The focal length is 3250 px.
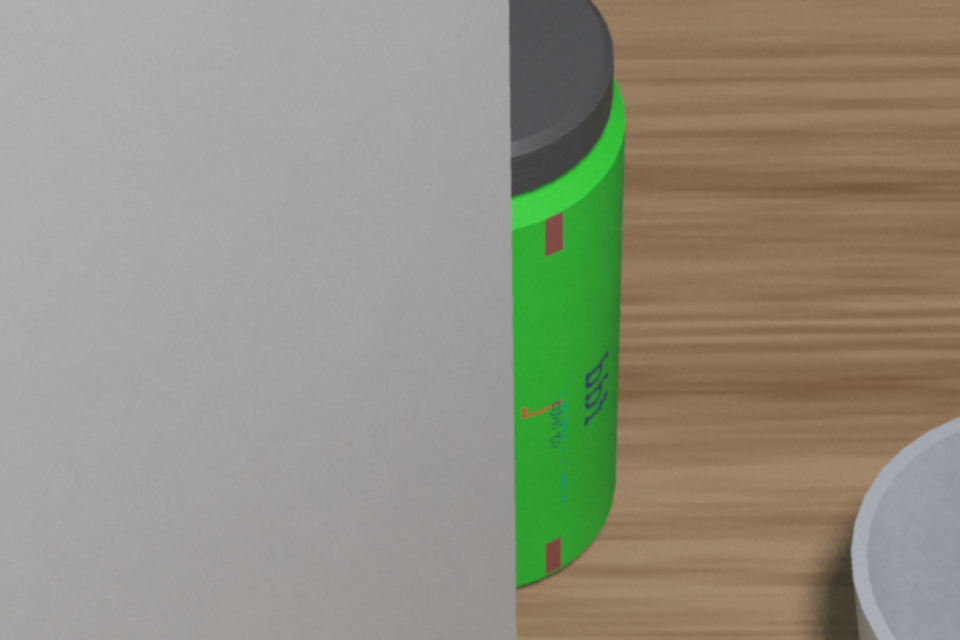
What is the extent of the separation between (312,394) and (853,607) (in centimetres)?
20.9

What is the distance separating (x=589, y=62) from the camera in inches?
25.36

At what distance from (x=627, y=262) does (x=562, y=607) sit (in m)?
0.11

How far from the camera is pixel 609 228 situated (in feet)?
2.19

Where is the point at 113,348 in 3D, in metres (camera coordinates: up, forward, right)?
(-0.004, 0.508, -0.057)

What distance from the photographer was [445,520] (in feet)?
2.10

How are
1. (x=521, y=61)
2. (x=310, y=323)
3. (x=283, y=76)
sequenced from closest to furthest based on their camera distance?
1. (x=283, y=76)
2. (x=310, y=323)
3. (x=521, y=61)

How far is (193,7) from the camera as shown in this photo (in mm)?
479

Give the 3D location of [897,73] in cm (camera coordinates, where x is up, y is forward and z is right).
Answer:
(6.4, 84.6, 10.9)

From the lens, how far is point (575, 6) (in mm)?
655

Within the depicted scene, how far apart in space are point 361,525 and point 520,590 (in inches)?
5.32

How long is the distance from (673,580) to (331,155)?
23.6 cm

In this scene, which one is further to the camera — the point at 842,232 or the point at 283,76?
the point at 842,232

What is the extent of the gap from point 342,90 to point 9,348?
76mm

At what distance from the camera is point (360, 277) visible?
56.2cm

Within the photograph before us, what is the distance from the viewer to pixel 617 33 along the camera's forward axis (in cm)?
85.7

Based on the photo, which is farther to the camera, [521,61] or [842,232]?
[842,232]

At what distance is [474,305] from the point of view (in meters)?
0.60

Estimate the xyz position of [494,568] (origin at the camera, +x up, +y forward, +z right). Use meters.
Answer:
(-0.051, 0.672, 0.003)

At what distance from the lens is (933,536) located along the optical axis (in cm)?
66.9

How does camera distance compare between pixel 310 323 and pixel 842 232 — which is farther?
pixel 842 232

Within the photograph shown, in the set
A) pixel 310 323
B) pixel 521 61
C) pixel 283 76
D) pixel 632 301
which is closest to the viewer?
pixel 283 76

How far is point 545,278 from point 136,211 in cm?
17.7
